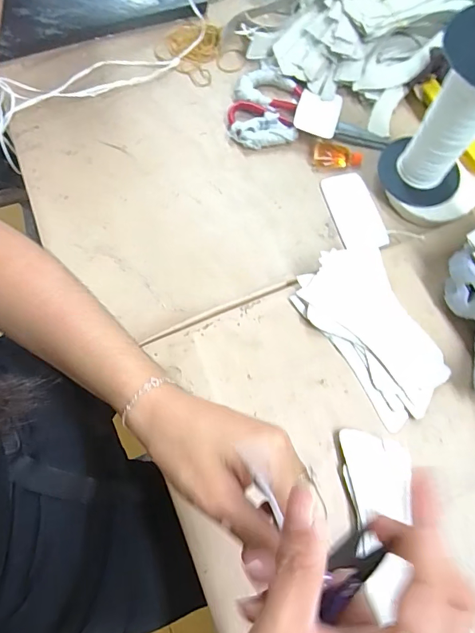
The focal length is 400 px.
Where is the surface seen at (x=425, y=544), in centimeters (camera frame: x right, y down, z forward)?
(7.1, 8.6, 15.0)

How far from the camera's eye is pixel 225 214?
1.580 ft

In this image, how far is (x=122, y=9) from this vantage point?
1.871 feet

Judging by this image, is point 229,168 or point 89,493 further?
point 229,168

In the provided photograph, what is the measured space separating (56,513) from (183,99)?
0.514m

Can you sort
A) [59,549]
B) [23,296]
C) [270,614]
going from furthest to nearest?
[59,549] > [23,296] > [270,614]

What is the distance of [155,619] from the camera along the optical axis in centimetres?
48.4

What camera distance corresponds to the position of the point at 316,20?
20.77 inches

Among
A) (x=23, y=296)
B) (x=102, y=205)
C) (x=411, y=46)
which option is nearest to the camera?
(x=23, y=296)

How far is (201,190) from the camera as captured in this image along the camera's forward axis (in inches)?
19.46

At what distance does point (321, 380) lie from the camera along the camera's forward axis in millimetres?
389

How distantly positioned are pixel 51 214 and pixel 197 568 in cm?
41.6

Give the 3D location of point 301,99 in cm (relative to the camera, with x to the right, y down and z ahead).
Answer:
(8.5, -28.5, 52.4)

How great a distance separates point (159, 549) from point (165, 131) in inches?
20.72

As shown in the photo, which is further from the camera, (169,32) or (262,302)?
(169,32)

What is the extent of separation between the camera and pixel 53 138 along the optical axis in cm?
51.6

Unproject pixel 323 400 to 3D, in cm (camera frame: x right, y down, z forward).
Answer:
(8.2, 8.1, 38.3)

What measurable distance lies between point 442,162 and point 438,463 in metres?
0.311

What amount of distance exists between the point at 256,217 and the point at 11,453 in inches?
13.74

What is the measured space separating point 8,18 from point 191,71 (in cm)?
26.2

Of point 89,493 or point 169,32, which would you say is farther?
point 169,32

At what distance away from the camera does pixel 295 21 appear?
535 mm

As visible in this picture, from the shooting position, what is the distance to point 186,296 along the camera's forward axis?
0.453 metres
